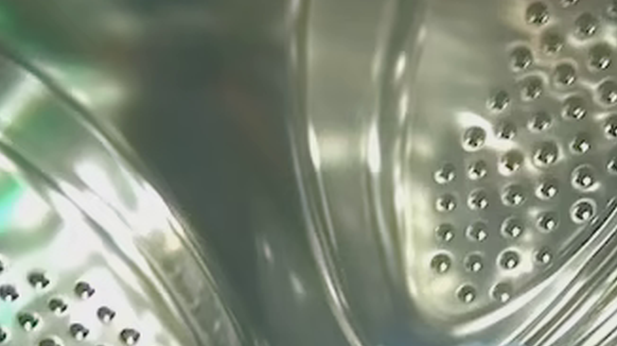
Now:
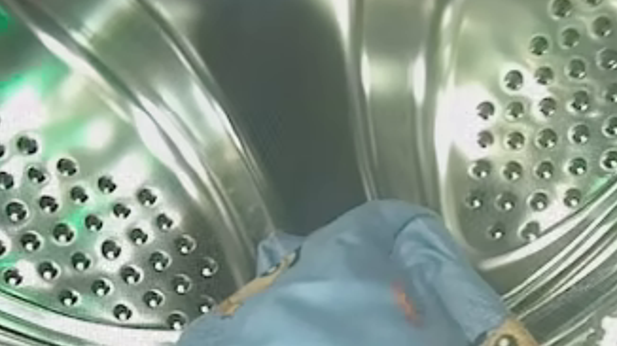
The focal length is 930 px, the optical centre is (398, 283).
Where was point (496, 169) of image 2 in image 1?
[461, 230]
